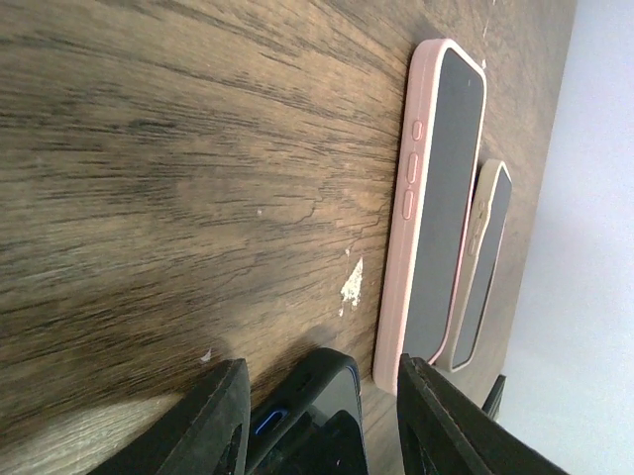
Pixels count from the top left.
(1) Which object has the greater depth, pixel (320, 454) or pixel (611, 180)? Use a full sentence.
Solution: Of pixel (320, 454) and pixel (611, 180), the one with the larger depth is pixel (611, 180).
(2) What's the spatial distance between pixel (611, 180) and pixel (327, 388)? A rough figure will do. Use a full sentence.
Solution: The segment joining pixel (611, 180) and pixel (327, 388) has a length of 71 cm.
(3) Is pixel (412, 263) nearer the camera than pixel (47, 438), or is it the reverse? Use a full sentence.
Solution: Of pixel (412, 263) and pixel (47, 438), nearest the camera position is pixel (47, 438).
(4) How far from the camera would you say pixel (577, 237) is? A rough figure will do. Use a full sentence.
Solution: Looking through the camera, pixel (577, 237) is about 65 cm away.
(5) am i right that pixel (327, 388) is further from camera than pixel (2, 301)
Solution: yes
